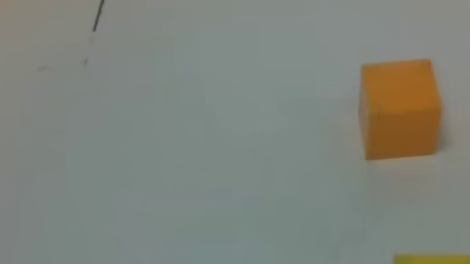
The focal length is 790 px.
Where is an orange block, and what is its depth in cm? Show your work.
Location: (399, 92)
Endpoints: (396, 63), (404, 156)
Apparent size = √((404 − 396)² + (156 − 63)²) = 93 px
True size ≈ 5.1 cm
Depth = focal length × true size / apparent size = 790 × 5.1 / 93 = 43.3 cm
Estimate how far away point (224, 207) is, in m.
0.43
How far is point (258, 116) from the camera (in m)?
0.47
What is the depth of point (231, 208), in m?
0.43
